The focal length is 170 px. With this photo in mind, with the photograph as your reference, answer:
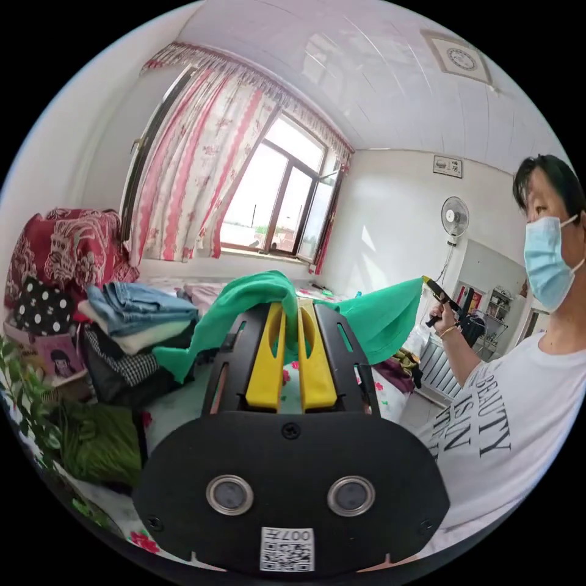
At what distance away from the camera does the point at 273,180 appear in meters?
2.15

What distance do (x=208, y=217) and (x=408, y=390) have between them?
2.31 metres

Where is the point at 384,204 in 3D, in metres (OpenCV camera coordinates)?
(1.416, -1.459, 2.234)

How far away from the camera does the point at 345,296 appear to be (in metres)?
2.72

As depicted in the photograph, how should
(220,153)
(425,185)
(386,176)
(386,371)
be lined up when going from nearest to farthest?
(386,371)
(220,153)
(425,185)
(386,176)

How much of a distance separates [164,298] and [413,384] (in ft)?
4.68

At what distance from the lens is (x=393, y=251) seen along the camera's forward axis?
2.24 metres

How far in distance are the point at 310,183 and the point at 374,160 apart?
124.3 cm

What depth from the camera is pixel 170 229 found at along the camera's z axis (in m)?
1.31

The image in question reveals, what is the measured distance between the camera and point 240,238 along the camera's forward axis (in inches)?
87.32

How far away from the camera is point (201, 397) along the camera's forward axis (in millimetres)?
551

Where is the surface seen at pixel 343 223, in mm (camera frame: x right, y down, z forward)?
(851, -1277, 2714)

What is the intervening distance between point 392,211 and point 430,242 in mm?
743

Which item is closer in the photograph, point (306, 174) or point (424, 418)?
point (424, 418)

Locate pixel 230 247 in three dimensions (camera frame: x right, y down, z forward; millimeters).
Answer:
(-846, -669, 2118)

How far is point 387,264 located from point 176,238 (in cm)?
272.7

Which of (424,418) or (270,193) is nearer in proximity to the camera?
(424,418)

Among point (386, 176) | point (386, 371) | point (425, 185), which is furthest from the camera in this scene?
point (386, 176)

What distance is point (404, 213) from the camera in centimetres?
205.9

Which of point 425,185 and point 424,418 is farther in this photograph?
point 425,185

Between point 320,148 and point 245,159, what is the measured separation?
5.711 feet

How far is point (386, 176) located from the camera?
2.14m

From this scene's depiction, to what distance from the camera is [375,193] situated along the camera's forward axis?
2.29m
